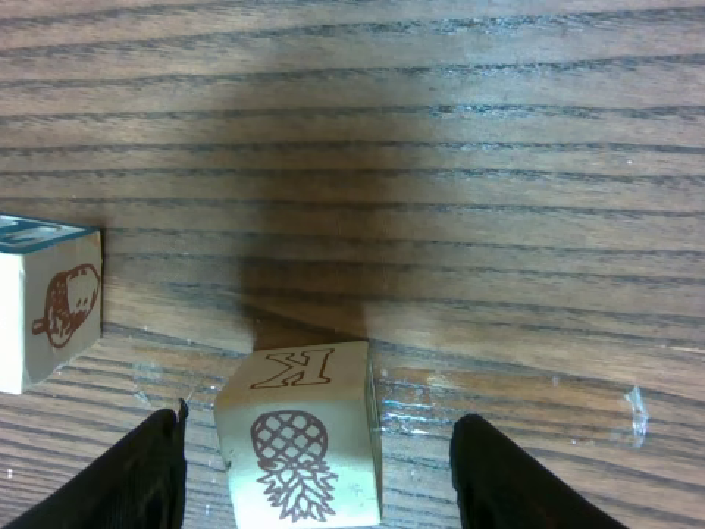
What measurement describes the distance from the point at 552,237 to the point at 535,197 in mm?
10

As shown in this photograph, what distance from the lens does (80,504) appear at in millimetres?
59

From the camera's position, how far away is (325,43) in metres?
0.10

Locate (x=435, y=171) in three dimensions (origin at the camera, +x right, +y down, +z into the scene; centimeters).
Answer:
(1.9, -2.1, 10.9)

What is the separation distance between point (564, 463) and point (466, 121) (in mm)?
90

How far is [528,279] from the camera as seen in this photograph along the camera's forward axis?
0.374 feet

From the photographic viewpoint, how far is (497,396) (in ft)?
0.40

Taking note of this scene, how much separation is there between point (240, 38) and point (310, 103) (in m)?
0.02

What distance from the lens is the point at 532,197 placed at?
10.9 centimetres

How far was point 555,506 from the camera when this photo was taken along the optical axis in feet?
0.20

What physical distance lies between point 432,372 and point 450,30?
7.9 cm

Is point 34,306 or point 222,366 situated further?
point 222,366

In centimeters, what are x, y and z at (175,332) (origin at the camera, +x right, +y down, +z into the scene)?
(-4.6, 1.8, 12.1)

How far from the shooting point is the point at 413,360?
0.393ft

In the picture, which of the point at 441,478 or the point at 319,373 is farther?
the point at 441,478

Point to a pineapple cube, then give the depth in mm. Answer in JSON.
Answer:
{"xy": [298, 437], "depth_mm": 92}

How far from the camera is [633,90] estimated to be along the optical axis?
0.10 m
